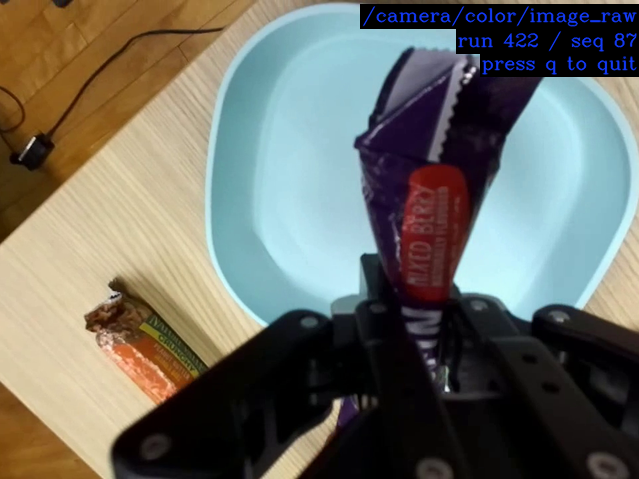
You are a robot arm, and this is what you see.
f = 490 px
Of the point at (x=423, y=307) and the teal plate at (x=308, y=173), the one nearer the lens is the point at (x=423, y=307).
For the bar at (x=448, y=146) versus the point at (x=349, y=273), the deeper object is the point at (x=349, y=273).
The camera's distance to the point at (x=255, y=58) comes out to 0.215 m.
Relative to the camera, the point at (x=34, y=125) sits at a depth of 1.277 m.
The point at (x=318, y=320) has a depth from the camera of 0.123 m.
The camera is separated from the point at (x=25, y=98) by 1.240 m.
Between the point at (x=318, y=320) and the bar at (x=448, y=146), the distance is 0.053 m.
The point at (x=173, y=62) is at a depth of 1.061 m.
